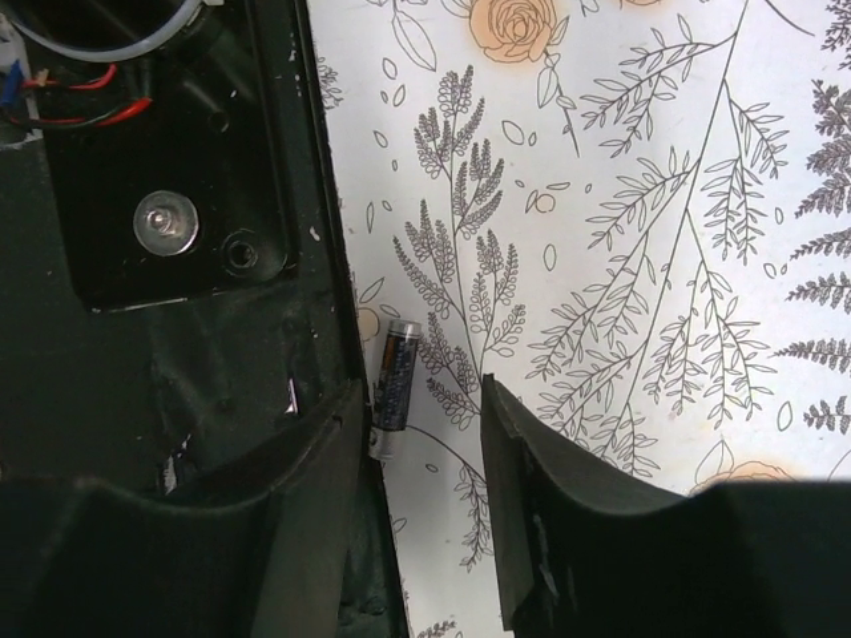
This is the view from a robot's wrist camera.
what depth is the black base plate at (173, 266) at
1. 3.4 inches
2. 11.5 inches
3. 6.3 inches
3.
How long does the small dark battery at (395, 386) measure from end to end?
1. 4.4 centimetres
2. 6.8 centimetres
1.
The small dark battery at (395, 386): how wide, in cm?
1.0 centimetres
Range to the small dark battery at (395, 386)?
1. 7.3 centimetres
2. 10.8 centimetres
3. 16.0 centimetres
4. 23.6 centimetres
3.
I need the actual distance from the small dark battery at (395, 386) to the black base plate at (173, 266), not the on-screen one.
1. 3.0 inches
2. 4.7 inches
1.
